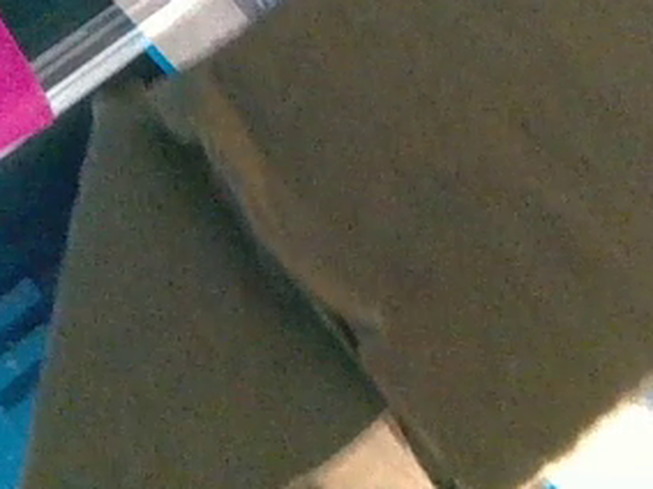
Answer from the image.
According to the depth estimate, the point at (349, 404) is 8 cm from the camera.
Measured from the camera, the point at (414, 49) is 9 cm away.
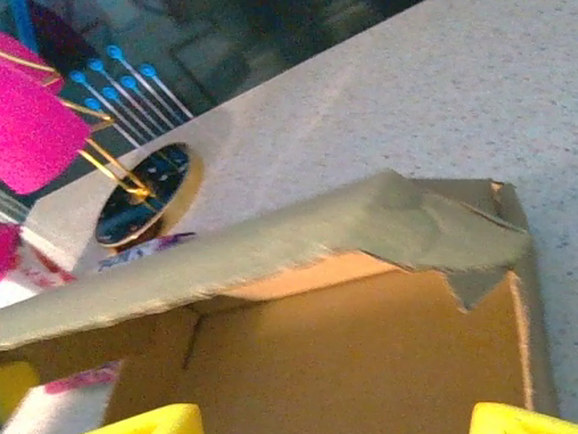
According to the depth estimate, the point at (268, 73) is 65 cm from the camera.
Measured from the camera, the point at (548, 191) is 31 cm away.
